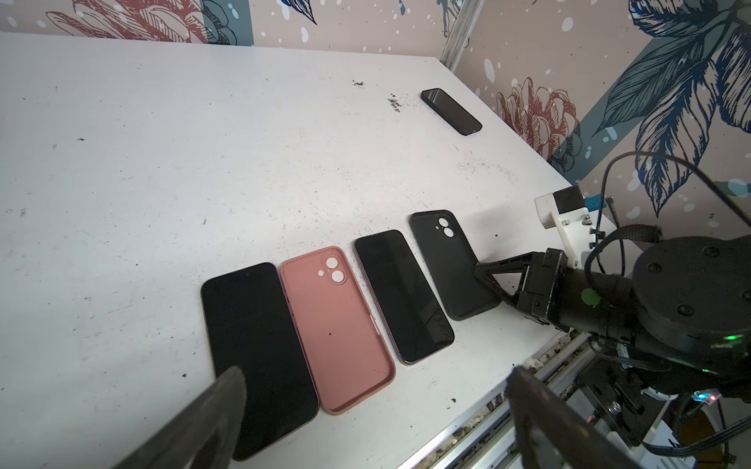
Q1. Which side border of the image, left or right, has less space between it and the dark phone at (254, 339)?
A. right B. left
A1. B. left

Q2. To bring the dark phone within the gripper's grasp, should the gripper travel toward the camera image's right side?
A. no B. yes
A2. A. no

